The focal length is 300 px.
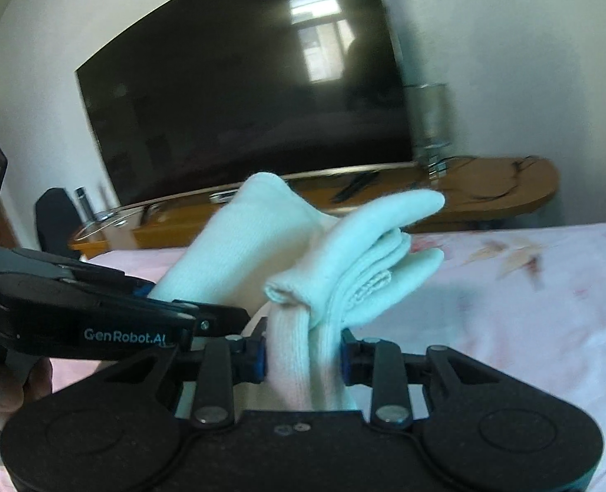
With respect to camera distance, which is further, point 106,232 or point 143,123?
point 106,232

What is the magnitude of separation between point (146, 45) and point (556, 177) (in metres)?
1.365

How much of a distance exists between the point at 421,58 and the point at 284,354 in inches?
40.60

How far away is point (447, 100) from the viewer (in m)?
0.861

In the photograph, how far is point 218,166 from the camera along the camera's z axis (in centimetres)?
95.1

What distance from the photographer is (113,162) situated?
3.507 feet

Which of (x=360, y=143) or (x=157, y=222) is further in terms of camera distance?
(x=157, y=222)

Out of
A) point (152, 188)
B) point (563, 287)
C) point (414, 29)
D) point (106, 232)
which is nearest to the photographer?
point (563, 287)

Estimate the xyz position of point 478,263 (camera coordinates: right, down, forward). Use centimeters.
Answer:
(21.2, 2.0, 33.6)

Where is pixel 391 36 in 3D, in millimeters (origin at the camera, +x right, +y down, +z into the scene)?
(216, -518, 618)

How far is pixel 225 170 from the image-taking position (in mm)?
952

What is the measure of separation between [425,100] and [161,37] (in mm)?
844

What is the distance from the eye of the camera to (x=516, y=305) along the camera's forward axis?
0.862 ft

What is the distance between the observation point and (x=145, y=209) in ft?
3.948

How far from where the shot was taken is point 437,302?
0.304 m

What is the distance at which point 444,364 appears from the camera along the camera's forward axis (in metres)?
0.077

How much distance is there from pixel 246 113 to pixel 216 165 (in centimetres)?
20.2
